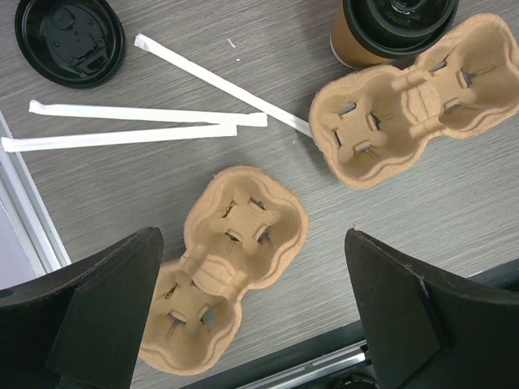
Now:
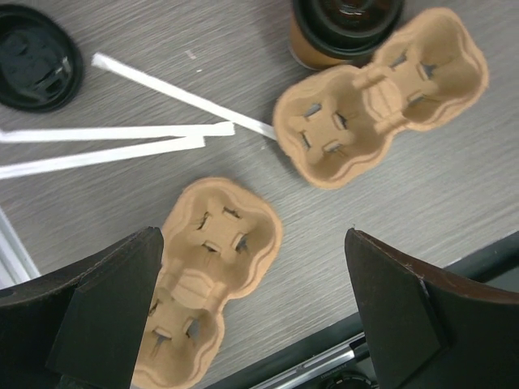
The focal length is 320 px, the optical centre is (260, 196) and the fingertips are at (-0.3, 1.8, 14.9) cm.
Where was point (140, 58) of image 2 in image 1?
[181, 43]
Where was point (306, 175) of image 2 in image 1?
[337, 173]
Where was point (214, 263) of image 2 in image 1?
[236, 252]
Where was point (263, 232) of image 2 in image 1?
[288, 226]
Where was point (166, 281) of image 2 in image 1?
[188, 265]
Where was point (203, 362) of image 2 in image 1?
[218, 349]
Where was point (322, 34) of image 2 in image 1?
[371, 31]
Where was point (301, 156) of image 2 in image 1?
[333, 152]
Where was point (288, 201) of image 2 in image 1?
[314, 197]
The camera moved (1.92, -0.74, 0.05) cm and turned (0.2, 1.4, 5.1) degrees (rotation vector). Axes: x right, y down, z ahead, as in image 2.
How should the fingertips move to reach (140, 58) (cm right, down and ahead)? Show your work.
Same point in image 1: (181, 43)
Lens distortion: small
Without the rotation = (181, 43) rotated by (-0.2, -1.4, -5.1) degrees = (159, 51)
Parallax in x = 159 - 140 = 19 px
Pixels from centre = 159 - 260 = -101 px
Depth = (focal length × move right - pixels from centre × move ahead) / parallax = (320 × 1.92 - (-101) × 0.05) / 19 = (614.4 - (-5.05)) / 19 = 619.45 / 19 = 32.6 cm
Right of the camera ≈ -12.3 cm
Down from the camera ≈ -14.2 cm
From the fingertips = (right, down, depth) - fingertips = (-12.3, -14.2, 32.6) - (-0.3, 1.8, 14.9) = (-12.0, -16.0, 17.7) cm
Would closing now pinch that exact spot? no
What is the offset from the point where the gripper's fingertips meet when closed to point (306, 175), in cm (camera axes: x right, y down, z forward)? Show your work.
Same point in image 1: (337, 173)
Lens distortion: small
Without the rotation = (337, 173) rotated by (-0.2, -1.4, -5.1) degrees = (326, 168)
Parallax in x = 326 - 306 = 20 px
Pixels from centre = 326 - 260 = 66 px
Depth = (focal length × move right - pixels from centre × move ahead) / parallax = (320 × 1.92 - 66 × 0.05) / 20 = (614.4 - 3.3) / 20 = 611.1 / 20 = 30.6 cm
Right of the camera = (x - centre x) × depth / focal length = (306 - 260) × 30.6 / 320 = 4.4 cm
Down from the camera = (y - centre y) × depth / focal length = (175 - 196) × 30.6 / 320 = -2.0 cm
From the fingertips = (right, down, depth) - fingertips = (4.4, -2.0, 30.6) - (-0.3, 1.8, 14.9) = (4.7, -3.8, 15.7) cm
Would closing now pinch that exact spot? no
